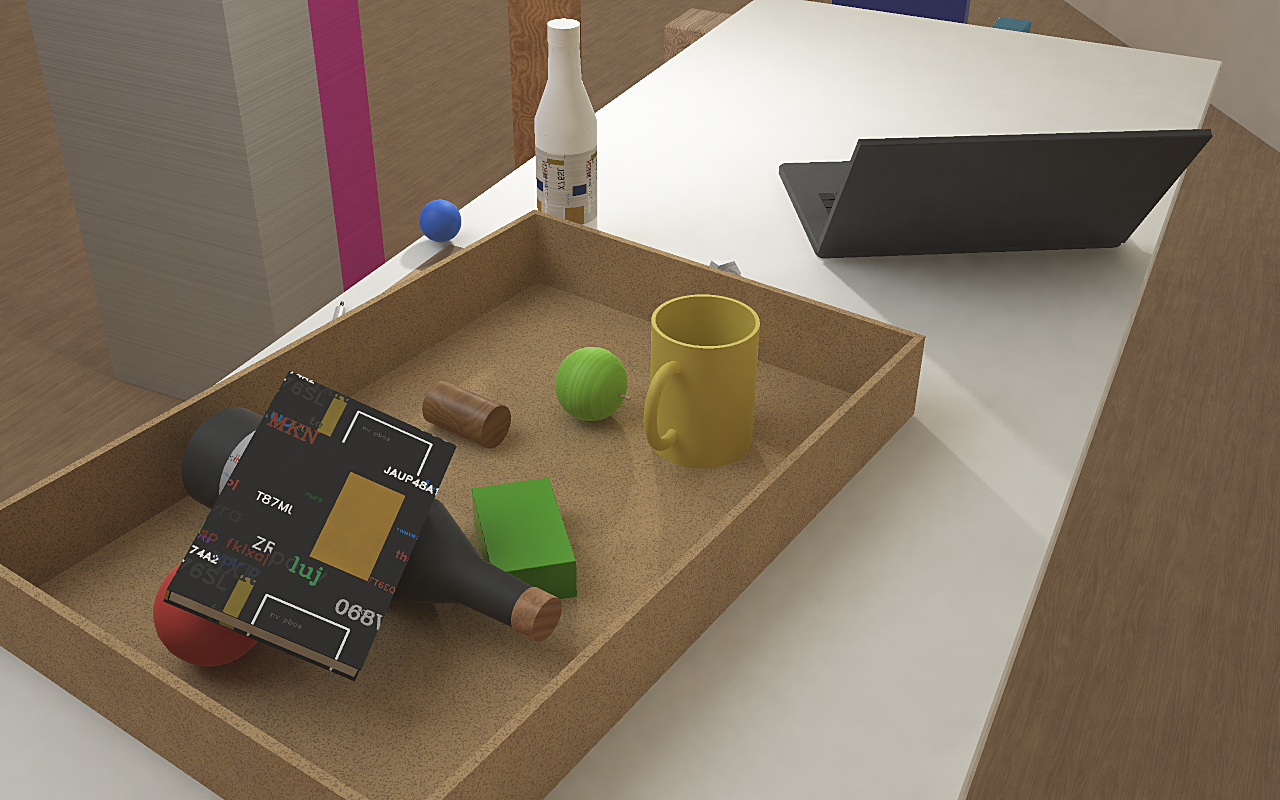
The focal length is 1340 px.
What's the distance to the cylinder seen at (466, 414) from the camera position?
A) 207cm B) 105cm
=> B
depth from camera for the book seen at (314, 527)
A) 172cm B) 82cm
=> B
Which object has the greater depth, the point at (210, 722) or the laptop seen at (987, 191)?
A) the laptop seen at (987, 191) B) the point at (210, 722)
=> A
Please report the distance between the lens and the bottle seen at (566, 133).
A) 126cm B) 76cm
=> A
